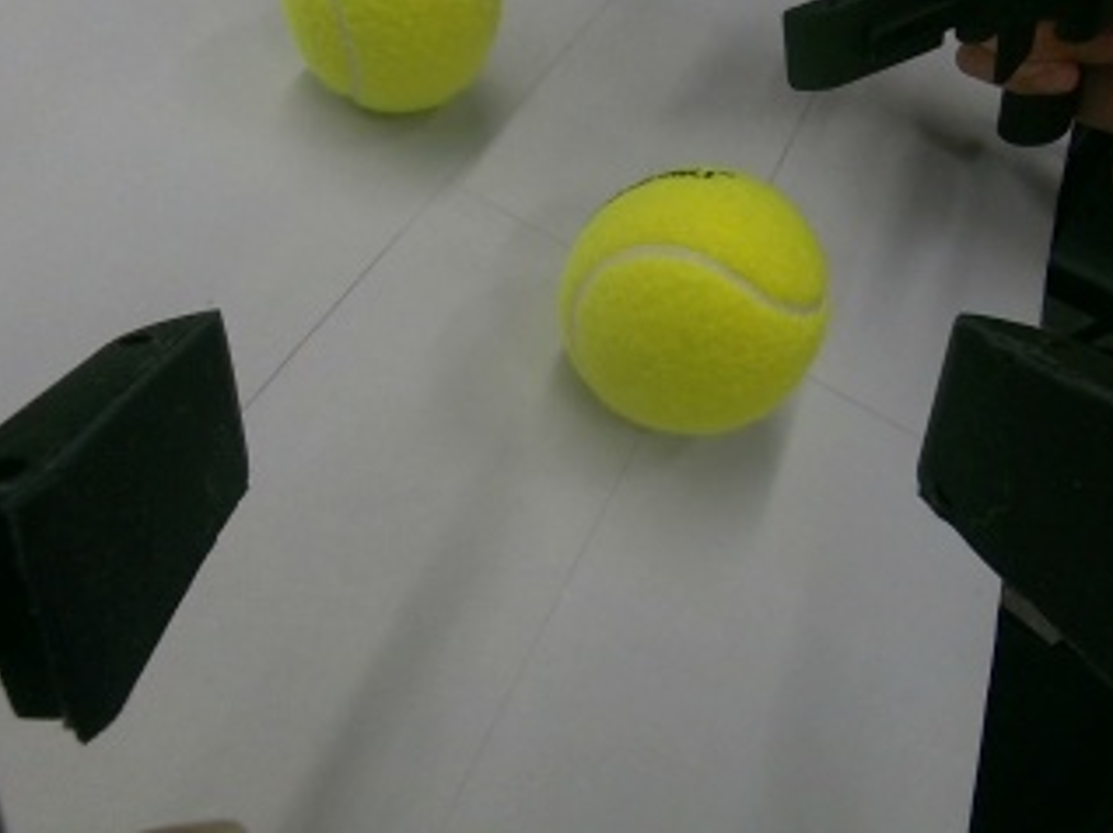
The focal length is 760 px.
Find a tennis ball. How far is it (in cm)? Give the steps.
Location: (691, 281)
Opposite edges: (561, 301), (827, 301)
Apparent size = 827 - 561 = 266 px
Physical size ≈ 6.2 cm
Distance = focal length · physical size / apparent size = 760 · 6.2 / 266 = 17.7 cm
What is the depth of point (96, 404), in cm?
7.0
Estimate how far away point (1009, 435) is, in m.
0.082
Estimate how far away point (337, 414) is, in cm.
19.6
